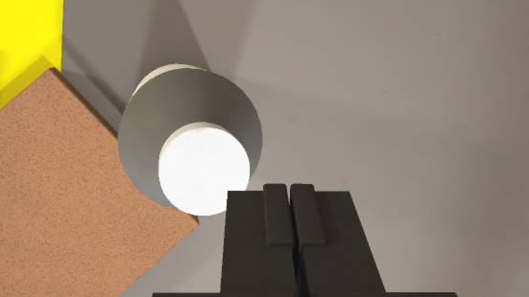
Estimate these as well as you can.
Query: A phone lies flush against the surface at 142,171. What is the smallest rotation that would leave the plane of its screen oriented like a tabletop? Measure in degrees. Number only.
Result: 64
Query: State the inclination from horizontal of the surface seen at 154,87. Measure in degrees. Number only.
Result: 65
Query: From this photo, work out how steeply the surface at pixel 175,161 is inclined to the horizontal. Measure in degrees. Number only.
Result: 0
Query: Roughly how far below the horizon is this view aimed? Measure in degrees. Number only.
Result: 74
